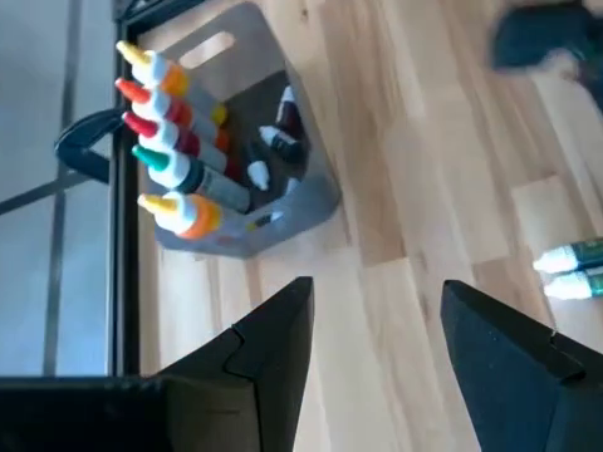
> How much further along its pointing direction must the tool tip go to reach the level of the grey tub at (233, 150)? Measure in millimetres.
About 317 mm, forward only.
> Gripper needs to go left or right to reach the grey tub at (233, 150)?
Left!
